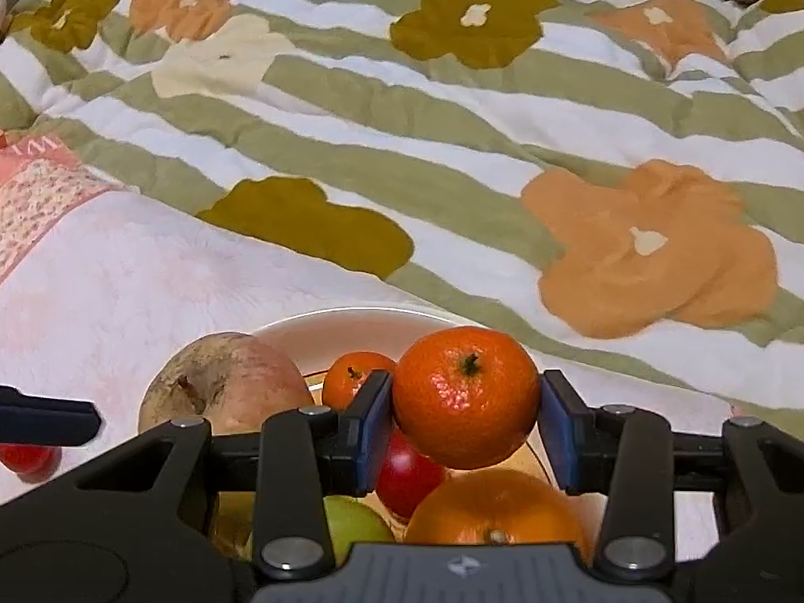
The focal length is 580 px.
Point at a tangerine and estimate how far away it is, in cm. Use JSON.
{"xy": [464, 406], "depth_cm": 12.9}
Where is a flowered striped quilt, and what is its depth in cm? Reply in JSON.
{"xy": [530, 94], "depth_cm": 72.8}
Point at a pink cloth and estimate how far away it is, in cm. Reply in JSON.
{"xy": [140, 264], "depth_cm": 32.6}
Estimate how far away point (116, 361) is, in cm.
27.6
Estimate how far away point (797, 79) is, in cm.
78.4
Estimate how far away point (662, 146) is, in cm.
66.5
